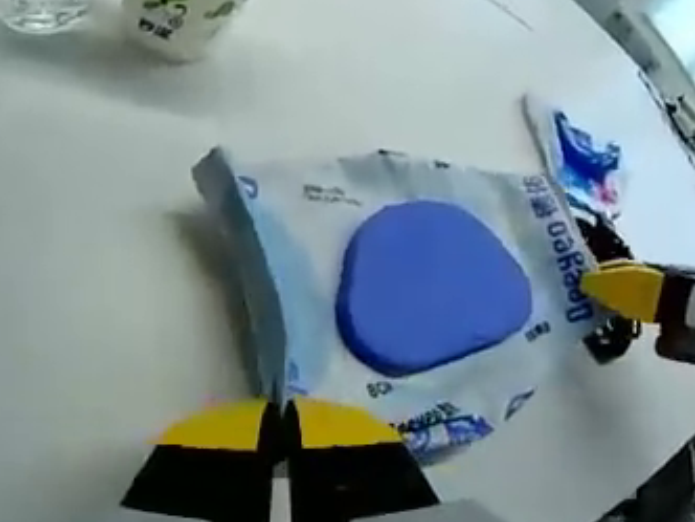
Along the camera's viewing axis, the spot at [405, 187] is 0.194 m out.
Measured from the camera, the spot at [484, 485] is 0.179 m away.
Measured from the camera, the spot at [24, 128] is 0.127 m away.
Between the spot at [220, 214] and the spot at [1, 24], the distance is 0.143 m.
